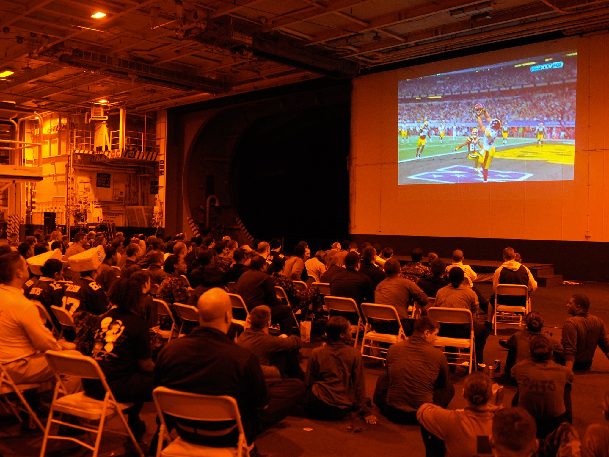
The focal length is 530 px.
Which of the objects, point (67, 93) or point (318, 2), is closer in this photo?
point (318, 2)

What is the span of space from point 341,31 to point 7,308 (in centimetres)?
1092

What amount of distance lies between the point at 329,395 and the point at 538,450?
1.79 m

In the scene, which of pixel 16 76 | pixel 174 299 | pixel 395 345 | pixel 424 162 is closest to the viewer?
pixel 395 345

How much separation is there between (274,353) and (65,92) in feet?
57.8

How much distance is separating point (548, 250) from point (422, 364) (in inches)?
371

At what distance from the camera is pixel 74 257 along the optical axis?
4810 millimetres

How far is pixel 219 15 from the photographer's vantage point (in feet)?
37.1

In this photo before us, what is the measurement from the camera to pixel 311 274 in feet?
25.5

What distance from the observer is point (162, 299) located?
5739 mm

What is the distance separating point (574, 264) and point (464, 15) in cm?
587

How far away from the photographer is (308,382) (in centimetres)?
402

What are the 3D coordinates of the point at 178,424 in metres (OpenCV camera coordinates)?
(-0.63, 0.97, 2.65)

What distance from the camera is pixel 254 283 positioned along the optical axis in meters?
5.43

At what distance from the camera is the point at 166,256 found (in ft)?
28.2

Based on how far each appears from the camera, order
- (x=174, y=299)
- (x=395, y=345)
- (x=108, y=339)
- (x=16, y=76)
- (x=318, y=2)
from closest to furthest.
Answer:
(x=108, y=339)
(x=395, y=345)
(x=174, y=299)
(x=318, y=2)
(x=16, y=76)

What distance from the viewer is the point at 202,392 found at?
258cm

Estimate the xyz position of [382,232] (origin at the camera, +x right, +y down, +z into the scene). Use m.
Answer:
(2.14, 0.10, 14.66)

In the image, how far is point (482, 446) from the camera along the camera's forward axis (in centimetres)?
246

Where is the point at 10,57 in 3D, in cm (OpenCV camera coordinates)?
(-833, -485, 1515)

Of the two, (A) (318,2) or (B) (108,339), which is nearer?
(B) (108,339)

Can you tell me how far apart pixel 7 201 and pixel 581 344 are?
79.5ft

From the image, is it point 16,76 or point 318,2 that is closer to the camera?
point 318,2
